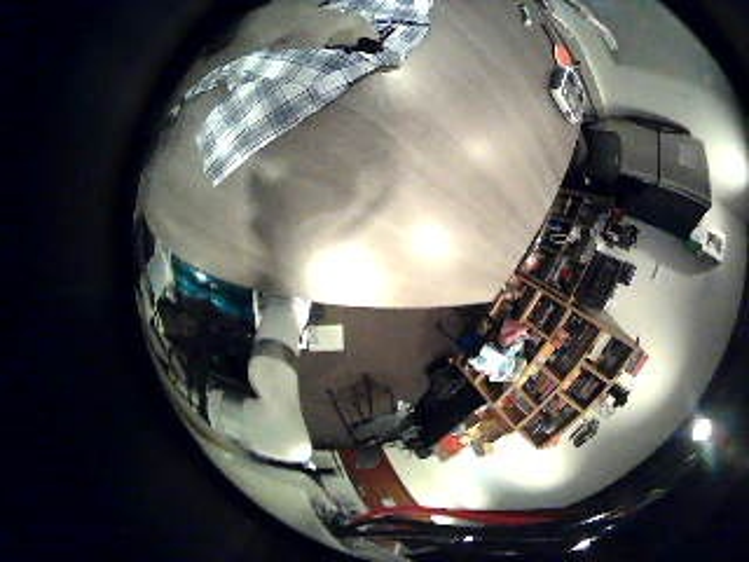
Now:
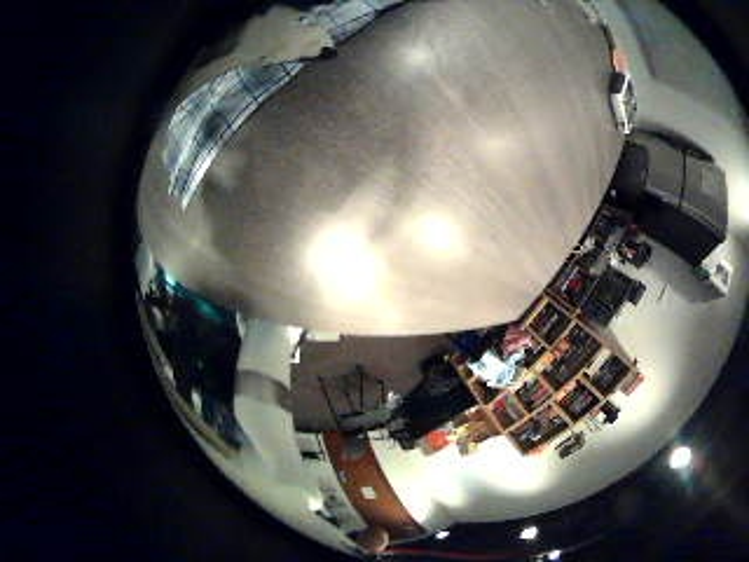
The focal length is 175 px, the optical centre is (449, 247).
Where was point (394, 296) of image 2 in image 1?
[375, 270]
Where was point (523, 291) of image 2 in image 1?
[490, 271]
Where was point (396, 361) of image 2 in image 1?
[401, 367]
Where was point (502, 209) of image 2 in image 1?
[447, 202]
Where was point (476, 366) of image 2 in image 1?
[476, 361]
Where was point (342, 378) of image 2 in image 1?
[351, 388]
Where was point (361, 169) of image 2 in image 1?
[345, 185]
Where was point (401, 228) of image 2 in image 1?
[374, 220]
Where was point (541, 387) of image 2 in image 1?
[546, 378]
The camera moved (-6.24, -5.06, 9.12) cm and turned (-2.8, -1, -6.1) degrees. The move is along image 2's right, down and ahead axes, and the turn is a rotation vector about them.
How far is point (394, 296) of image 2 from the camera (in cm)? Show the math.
Same point in image 1: (375, 270)
Lens distortion: small
Corrected for the turn = (375, 270) rotated by (2.8, 1, 6.1) degrees = (377, 254)
Parallax in y = 254 − 296 = -42 px
Pixels from centre = 254 − 247 = 7 px
Depth = (focal length × move down − pixels from centre × move ahead) / parallax = (175 × (-5.06) − 7 × 9.12) / (-42) = (-885.5 − 63.84) / (-42) = -949.34 / (-42) = 22.6 cm
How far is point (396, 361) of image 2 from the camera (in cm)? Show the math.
Same point in image 1: (401, 367)
Lens distortion: too large to triangulate
Estimated depth ≈ 161.5 cm
